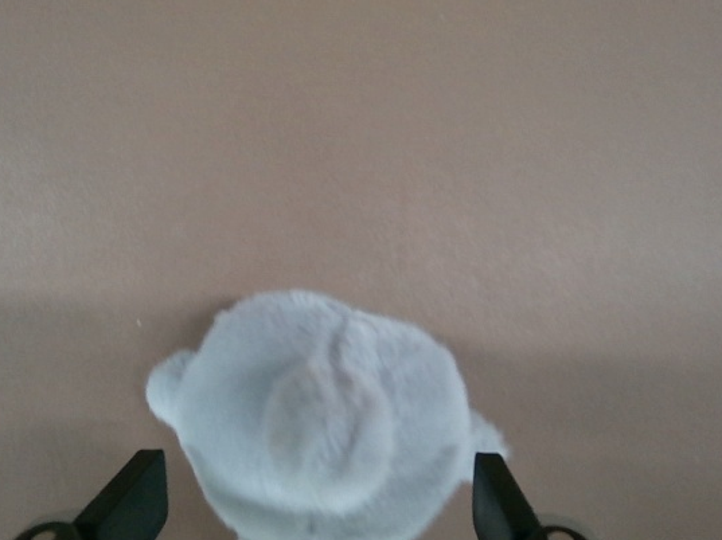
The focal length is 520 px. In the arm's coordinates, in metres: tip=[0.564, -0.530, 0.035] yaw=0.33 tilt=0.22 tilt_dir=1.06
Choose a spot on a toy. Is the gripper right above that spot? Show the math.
Toy: at (320, 427)
Going straight down, the gripper lands at: (317, 476)
Offset right in the image ≈ 0.001 m
Offset up in the image ≈ 0.015 m
Image right, in the arm's axes = (cos(yaw), sin(yaw)) = (cos(0.33), sin(0.33)) = (0.946, 0.324)
Image up, in the arm's axes = (-sin(yaw), cos(yaw)) = (-0.324, 0.946)
Move = offset right × image right + offset up × image up = 0.001 × (0.946, 0.324) + 0.015 × (-0.324, 0.946) = (-0.004, 0.015) m
New position = tip + move = (0.564, -0.530) + (-0.004, 0.015) = (0.560, -0.515) m
Length of the move = √((-0.004)² + 0.015²) = 0.016 m
Lined up (within 0.02 m)? 0.016 < 0.02, so yes
